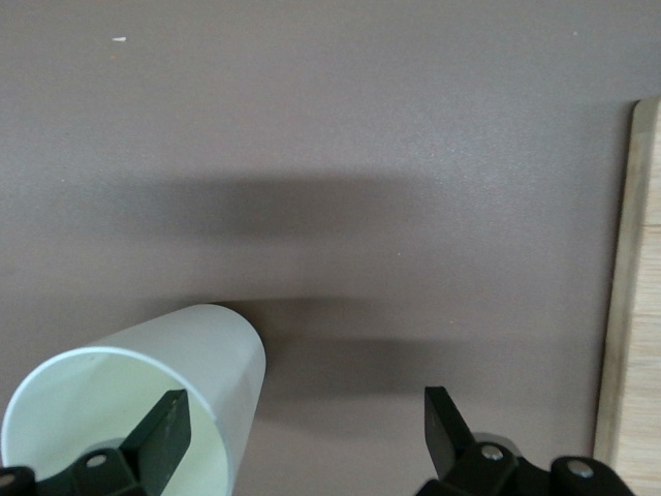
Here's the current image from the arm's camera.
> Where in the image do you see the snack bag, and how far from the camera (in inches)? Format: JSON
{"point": null, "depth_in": null}
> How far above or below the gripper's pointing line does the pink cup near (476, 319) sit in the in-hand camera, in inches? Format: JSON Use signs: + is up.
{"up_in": null}
